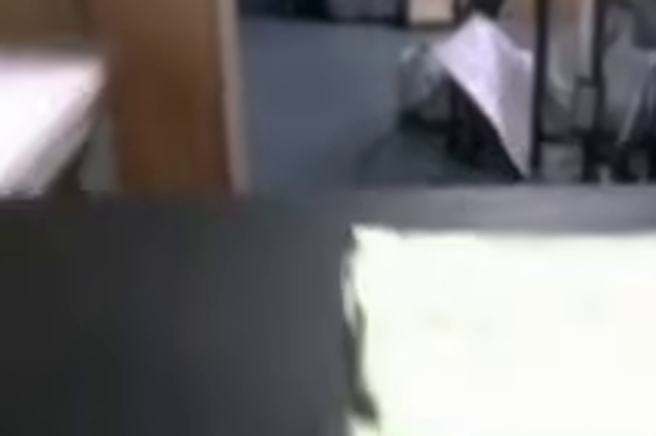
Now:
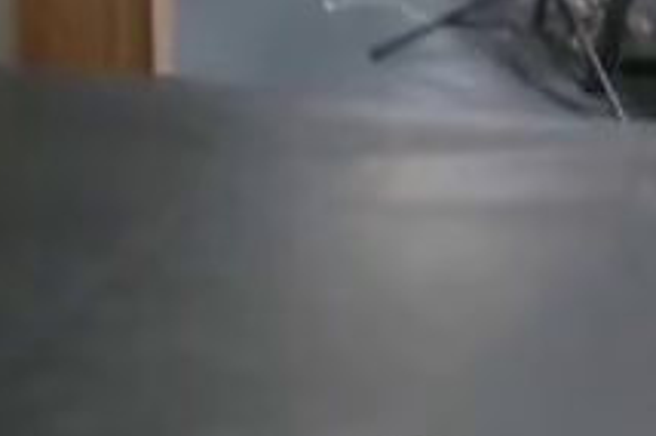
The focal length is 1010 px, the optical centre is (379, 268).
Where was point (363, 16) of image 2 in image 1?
hidden
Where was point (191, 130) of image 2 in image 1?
[256, 217]
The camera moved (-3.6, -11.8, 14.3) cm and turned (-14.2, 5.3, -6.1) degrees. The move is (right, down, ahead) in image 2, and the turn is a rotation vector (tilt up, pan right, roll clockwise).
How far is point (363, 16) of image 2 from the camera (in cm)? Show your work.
In image 1: hidden, so can't triangulate
Estimated depth ≈ 248.4 cm
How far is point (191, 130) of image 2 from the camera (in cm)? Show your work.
In image 1: (256, 217)
Lens distortion: small
With the camera's turn undone = (256, 217) rotated by (14.2, -5.3, 6.1) degrees = (172, -64)
Disparity in y = -64 − 130 = -194 px
Pixels from centre = -64 − 268 = -332 px
Depth = (focal length × move down − pixels from centre × move ahead) ÷ disparity = (1010 × (-11.8) − (-332) × 14.3) ÷ (-194) = (-11918 − (-4747.6)) ÷ (-194) = -7170.4 ÷ (-194) = 37.0 cm
